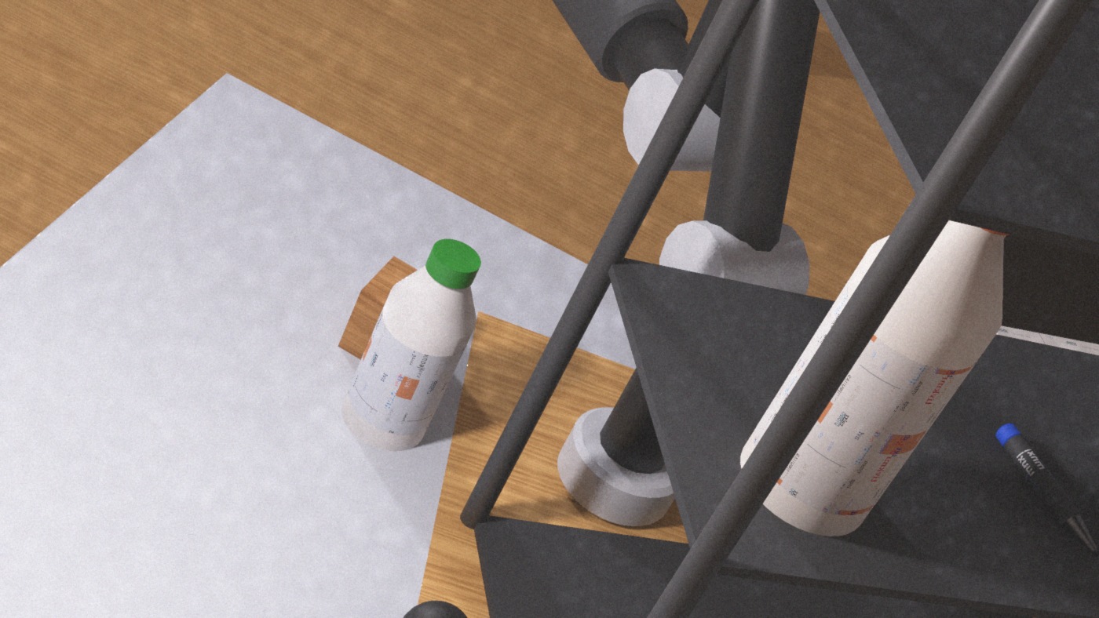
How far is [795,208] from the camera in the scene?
3.374 m

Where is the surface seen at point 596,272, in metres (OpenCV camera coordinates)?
(0.025, -0.020, 0.937)

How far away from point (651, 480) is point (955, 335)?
0.377 meters

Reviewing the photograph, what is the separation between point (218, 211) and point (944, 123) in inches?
24.35

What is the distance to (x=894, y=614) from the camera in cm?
113.6

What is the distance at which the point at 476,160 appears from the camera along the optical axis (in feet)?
10.076

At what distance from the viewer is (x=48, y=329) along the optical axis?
3.437 ft

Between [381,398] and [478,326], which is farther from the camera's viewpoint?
[478,326]

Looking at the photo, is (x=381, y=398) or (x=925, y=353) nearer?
(x=925, y=353)

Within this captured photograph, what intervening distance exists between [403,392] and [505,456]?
7.8 cm

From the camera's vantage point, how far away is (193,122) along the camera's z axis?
1.263 meters

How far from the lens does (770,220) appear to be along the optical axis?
1.003 m

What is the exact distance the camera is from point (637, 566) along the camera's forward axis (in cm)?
107.7

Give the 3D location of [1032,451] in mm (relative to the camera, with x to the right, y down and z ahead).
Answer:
(257, 76, 927)

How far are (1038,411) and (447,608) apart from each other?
13.74 inches

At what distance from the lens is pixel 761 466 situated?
73.4 centimetres

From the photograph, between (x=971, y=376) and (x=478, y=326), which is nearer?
(x=971, y=376)
